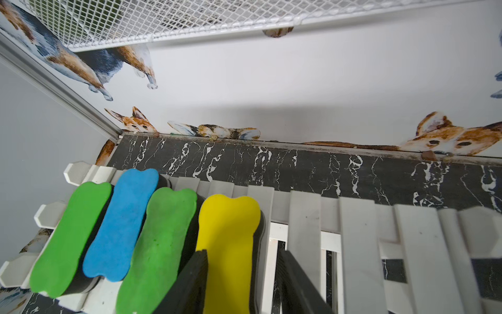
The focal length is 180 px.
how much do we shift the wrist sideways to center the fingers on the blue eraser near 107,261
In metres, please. Maybe 0.087 metres to the left.
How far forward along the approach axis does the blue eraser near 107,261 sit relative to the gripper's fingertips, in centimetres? Something like 0.9 centimetres.
